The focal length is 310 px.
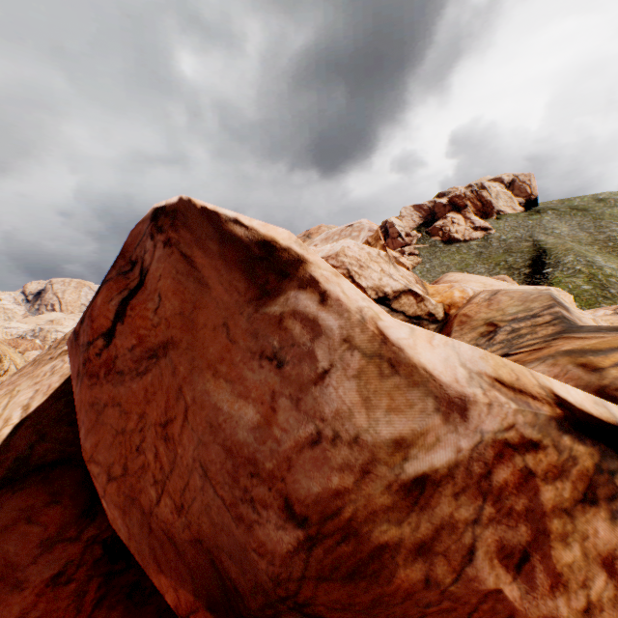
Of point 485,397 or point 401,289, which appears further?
point 401,289

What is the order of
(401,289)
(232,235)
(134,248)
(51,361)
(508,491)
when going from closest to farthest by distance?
(508,491) → (232,235) → (134,248) → (51,361) → (401,289)

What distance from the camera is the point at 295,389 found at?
15.0ft

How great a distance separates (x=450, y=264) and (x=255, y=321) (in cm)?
7568

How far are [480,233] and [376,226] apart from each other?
225ft

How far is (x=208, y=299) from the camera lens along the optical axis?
5.63 meters

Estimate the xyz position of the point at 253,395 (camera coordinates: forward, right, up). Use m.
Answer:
(4.82, -0.87, -1.35)

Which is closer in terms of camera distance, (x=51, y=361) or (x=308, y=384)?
(x=308, y=384)

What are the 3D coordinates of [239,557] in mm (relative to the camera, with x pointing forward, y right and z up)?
(4645, -1038, -3737)

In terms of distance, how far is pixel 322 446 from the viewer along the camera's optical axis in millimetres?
4352

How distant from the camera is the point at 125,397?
21.7 ft

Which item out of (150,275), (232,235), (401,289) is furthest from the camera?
(401,289)

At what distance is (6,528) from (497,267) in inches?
2954

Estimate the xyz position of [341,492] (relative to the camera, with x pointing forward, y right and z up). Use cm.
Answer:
(420, 44, -250)

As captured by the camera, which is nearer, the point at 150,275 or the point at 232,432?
the point at 232,432

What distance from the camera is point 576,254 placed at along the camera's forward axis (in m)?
53.0

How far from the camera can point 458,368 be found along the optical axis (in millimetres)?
4469

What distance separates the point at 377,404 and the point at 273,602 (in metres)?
3.15

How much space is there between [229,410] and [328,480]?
6.09 feet

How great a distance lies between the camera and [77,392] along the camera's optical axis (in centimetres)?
786

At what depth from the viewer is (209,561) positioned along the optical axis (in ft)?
17.0

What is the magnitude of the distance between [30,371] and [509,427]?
16537 mm

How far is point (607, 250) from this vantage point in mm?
58250
